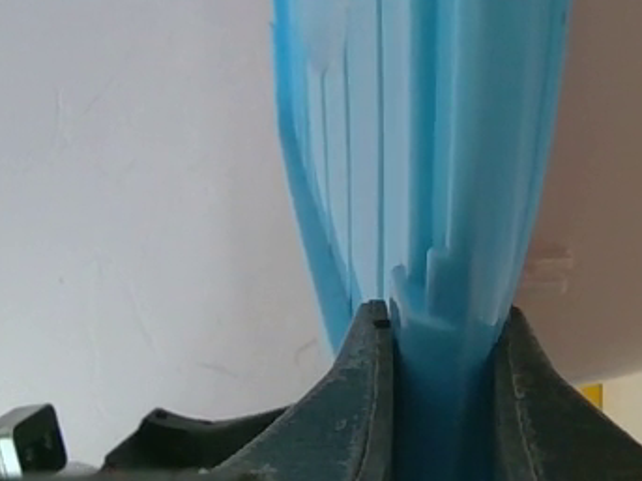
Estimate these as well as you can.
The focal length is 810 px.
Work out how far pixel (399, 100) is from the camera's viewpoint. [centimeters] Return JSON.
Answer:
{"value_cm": 11.0}
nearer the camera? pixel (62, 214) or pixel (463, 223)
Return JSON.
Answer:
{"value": "pixel (463, 223)"}
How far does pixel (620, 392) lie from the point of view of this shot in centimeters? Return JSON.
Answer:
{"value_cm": 38.0}
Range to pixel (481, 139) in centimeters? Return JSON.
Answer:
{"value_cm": 10.1}
